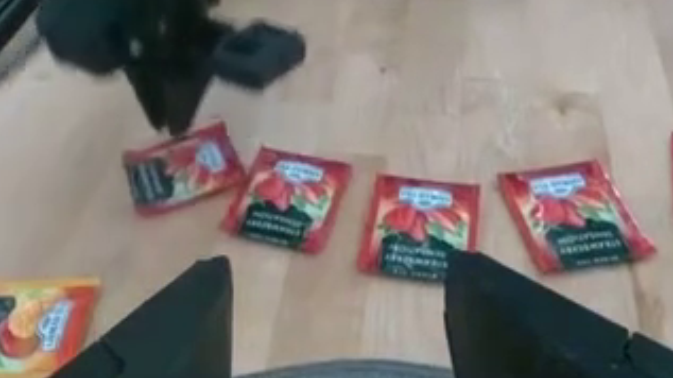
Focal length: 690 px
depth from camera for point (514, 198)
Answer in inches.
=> About 17.1 in
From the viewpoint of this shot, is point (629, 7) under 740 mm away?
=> Yes
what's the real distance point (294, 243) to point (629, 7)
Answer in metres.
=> About 0.356 m
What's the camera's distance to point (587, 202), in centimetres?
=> About 43.0 cm
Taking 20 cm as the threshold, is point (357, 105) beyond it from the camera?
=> Yes
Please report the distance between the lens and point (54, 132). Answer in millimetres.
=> About 496 mm
